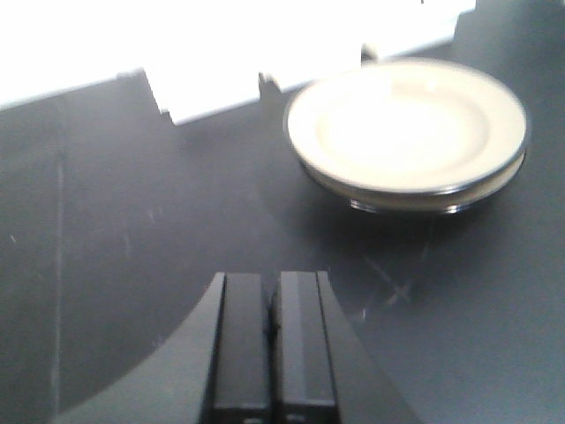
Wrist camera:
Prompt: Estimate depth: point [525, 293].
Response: 34.8 cm

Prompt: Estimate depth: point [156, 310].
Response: 38.8 cm

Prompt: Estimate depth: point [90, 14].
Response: 68.7 cm

